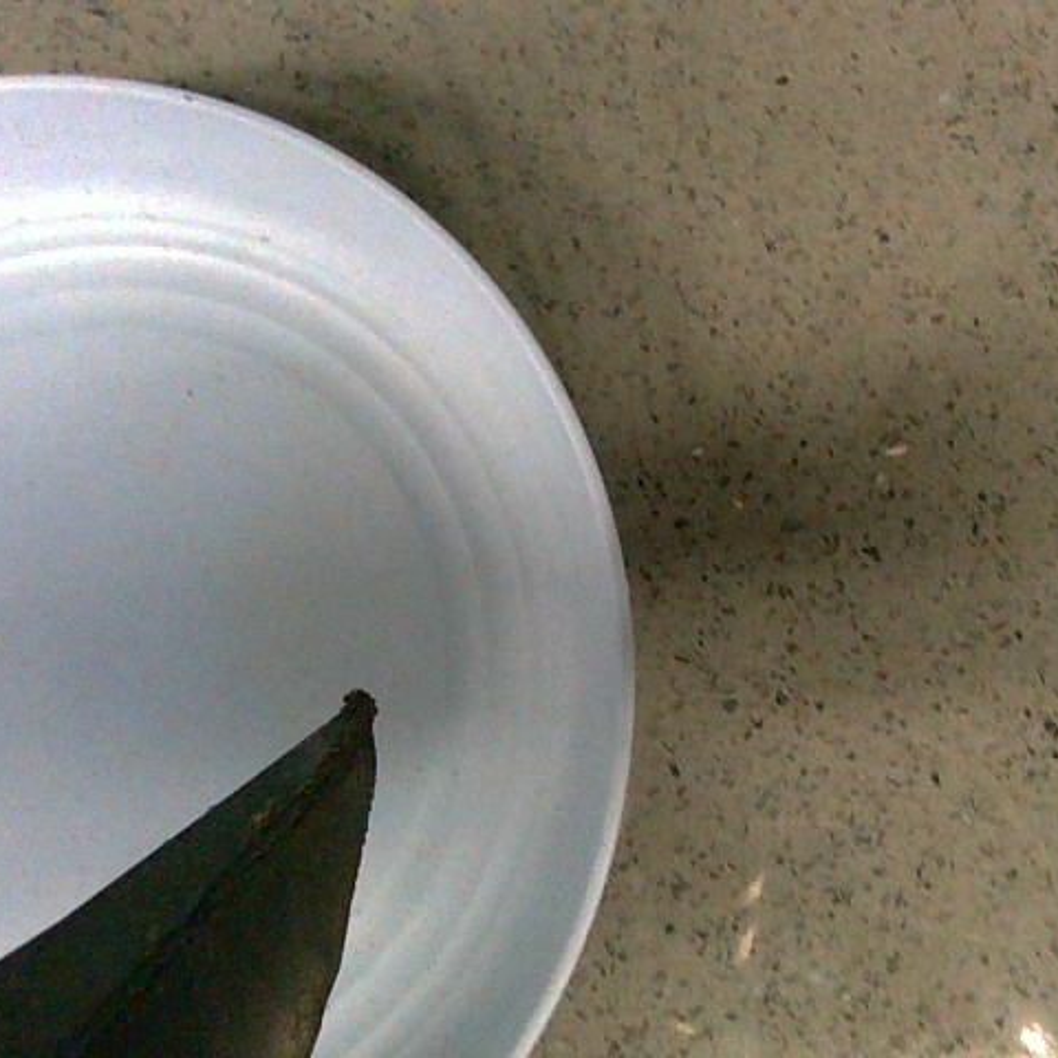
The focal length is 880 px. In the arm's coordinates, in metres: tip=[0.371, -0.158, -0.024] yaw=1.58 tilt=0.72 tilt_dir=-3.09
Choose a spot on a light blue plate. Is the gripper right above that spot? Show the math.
Light blue plate: at (217, 552)
Where the gripper would land: (707, 727)
Error right in the picture ~ -0.094 m
Error up in the picture ~ 0.031 m
Picture right, in the arm's axes = (cos(yaw), sin(yaw)) = (cos(1.58), sin(1.58)) = (-0.009, 1.000)
Picture up, in the arm's axes = (-sin(yaw), cos(yaw)) = (-1.000, -0.009)
Move = error right * picture right + error up * picture up = -0.094 * (-0.009, 1.000) + 0.031 * (-1.000, -0.009) = (-0.030, -0.094) m
Target = tip + move = (0.371, -0.158) + (-0.030, -0.094) = (0.341, -0.252) m
Distance to move = sqrt((-0.030)**2 + (-0.094)**2) = 0.099 m
Lined up (within 0.02 m)? 0.099 >= 0.02, so no
